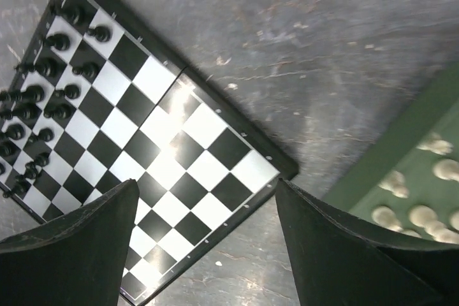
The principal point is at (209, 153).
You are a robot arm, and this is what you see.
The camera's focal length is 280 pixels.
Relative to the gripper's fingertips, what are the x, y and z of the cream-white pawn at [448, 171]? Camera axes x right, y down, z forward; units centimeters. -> (20.7, -0.2, 8.4)
